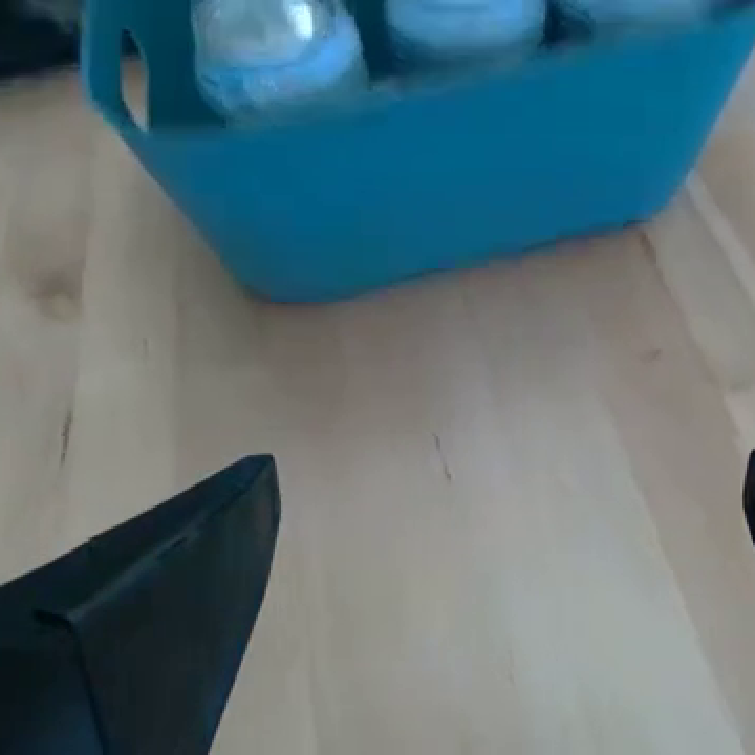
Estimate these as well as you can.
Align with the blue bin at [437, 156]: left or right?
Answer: left
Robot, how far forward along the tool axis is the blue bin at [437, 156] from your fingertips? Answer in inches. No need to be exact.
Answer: 7 inches
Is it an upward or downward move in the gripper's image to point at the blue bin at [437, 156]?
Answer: up
